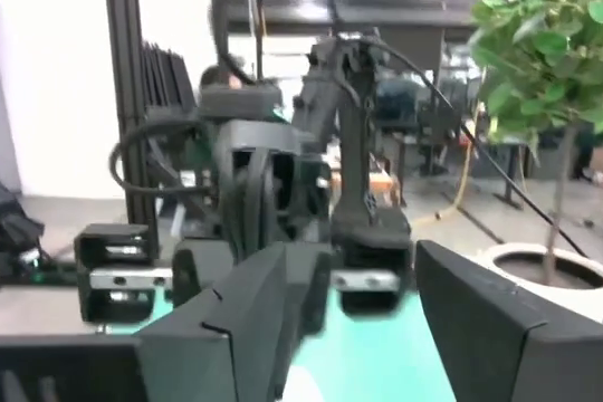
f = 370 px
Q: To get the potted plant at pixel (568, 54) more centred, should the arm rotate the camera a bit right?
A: yes
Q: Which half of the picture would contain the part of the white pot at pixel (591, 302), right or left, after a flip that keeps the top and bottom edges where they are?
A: left
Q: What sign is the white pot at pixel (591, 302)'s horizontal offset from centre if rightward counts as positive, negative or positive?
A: positive
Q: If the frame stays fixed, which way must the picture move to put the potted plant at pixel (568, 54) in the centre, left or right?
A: left
